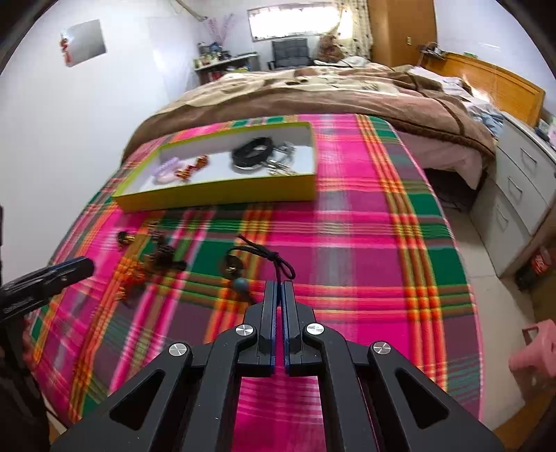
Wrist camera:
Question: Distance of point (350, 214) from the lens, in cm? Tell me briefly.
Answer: Looks like 20 centimetres.

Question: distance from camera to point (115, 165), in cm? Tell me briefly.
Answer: Roughly 127 centimetres from the viewpoint.

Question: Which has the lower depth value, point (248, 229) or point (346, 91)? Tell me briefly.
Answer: Point (248, 229), by the look of it.

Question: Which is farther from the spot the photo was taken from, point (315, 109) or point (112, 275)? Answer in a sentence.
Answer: The more distant is point (315, 109).

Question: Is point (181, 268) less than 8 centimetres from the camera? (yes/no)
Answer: no

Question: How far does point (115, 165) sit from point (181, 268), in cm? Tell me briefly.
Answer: Just about 170 centimetres.

